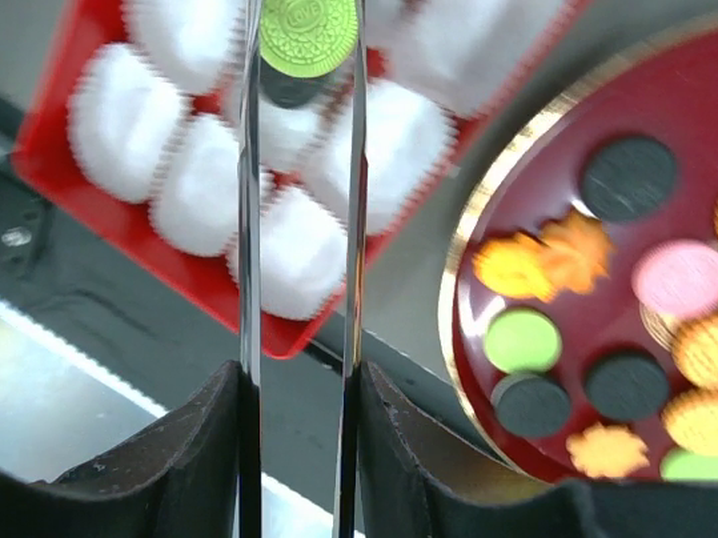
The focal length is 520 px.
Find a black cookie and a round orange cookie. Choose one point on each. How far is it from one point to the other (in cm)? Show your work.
Black cookie: pixel (629, 176), depth ≈ 27.0 cm
Round orange cookie: pixel (704, 418), depth ≈ 30.5 cm
Offset in the image plane ≈ 15.0 cm
Depth offset = 30.5 − 27.0 = 3.5 cm
Total distance = √(offset in the image plane² + depth offset²) = √(15.0² + 3.5²) = 15.4 cm
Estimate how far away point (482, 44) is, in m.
0.273
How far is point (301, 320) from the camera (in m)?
0.339
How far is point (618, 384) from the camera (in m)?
0.314
